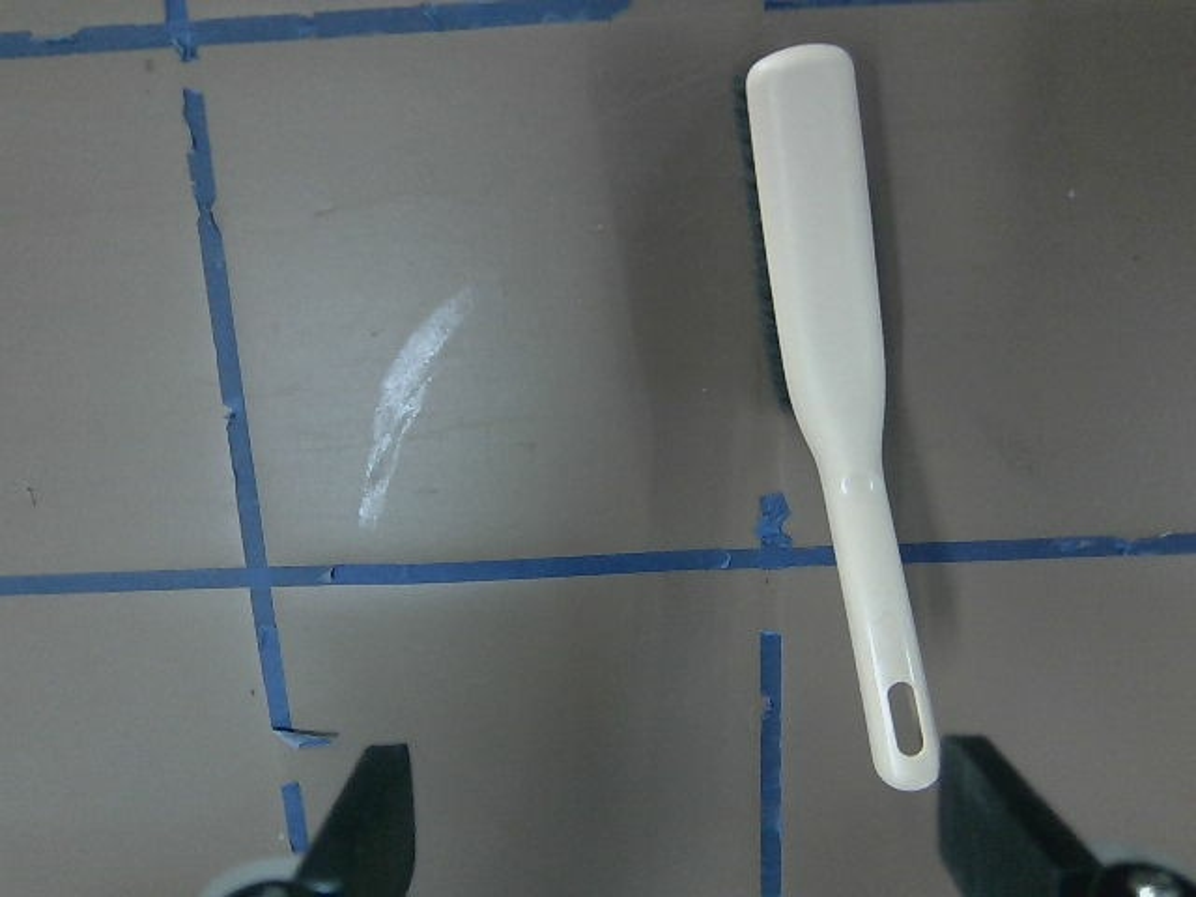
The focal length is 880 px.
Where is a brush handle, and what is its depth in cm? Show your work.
Location: (804, 107)
Edges: (795, 46), (887, 781)
Size in pixels = √((887 - 795)² + (781 - 46)²) = 741 px
Actual size ≈ 28.4 cm
Distance from the camera = focal length · actual size / size in pixels = 880 · 28.4 / 741 = 33.7 cm
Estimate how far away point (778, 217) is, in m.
0.32
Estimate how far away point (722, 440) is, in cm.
39.9
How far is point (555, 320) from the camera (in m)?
0.38
